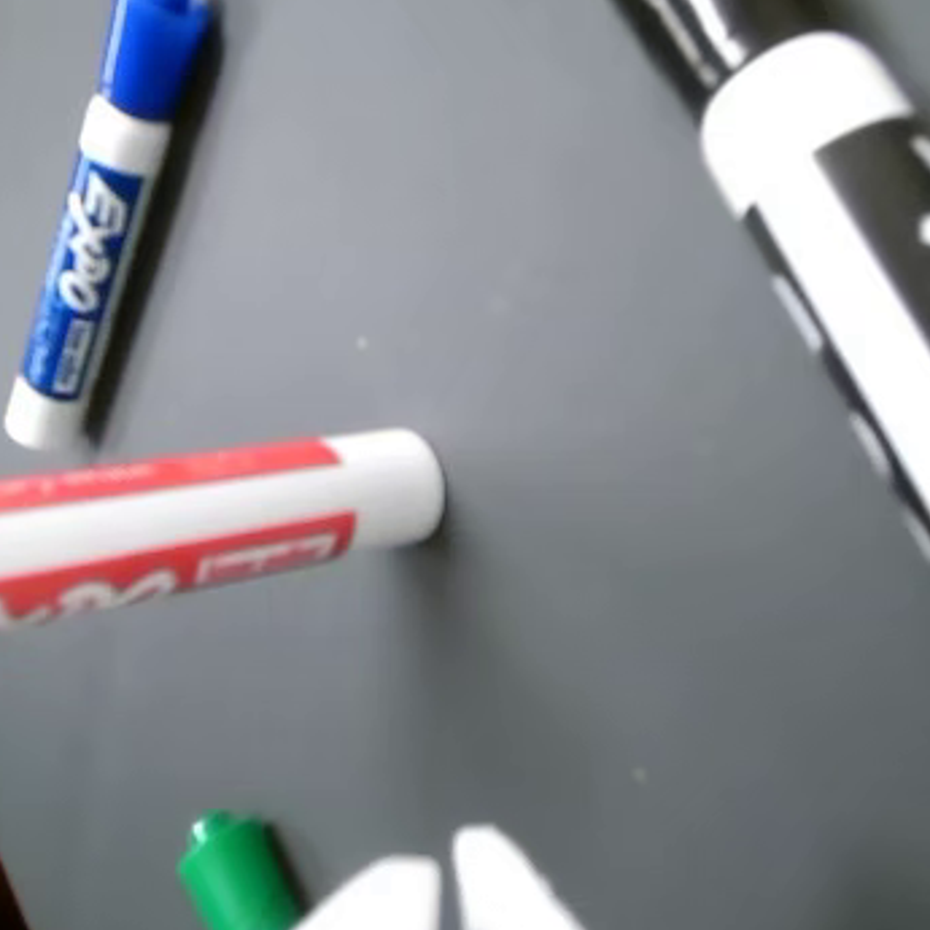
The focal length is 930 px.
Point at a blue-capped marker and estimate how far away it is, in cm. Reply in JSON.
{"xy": [160, 20], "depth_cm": 16.3}
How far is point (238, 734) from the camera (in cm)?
18.6
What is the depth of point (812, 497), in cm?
9.3
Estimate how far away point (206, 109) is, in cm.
17.6
